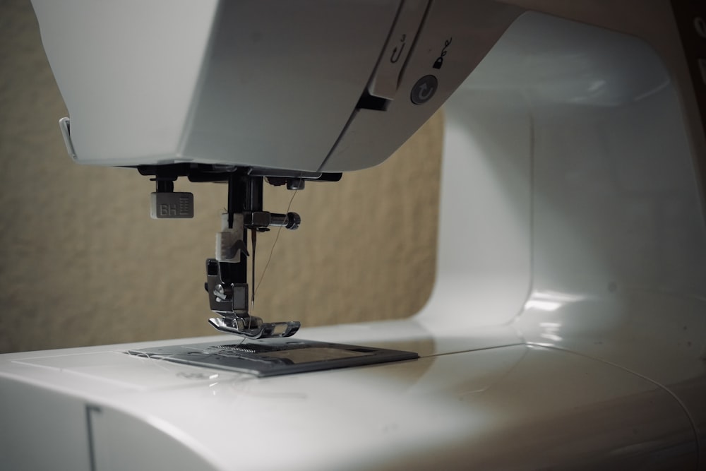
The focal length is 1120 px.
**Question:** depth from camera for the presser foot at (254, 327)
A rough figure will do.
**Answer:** About 399 millimetres.

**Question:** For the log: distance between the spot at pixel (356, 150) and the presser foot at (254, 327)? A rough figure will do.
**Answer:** I'd say 72 millimetres.

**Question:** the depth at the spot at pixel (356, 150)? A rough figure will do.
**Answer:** 394 millimetres from the camera.

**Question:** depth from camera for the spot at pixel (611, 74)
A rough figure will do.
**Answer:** 493 millimetres.

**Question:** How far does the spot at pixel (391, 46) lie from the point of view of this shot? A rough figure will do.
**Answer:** Somewhere near 372 millimetres.

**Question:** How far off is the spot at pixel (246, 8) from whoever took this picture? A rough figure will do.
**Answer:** I'd estimate 334 millimetres.

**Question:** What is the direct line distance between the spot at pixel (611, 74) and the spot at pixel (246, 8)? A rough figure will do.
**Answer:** ~215 millimetres

